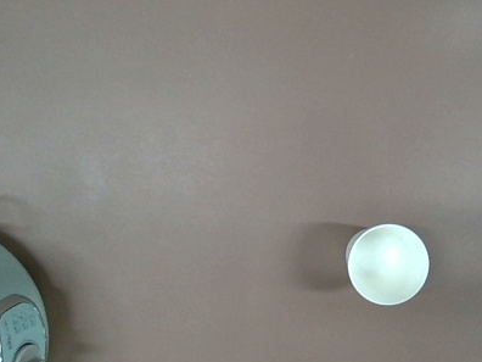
The real width of the cup is roughly 8 centimeters.
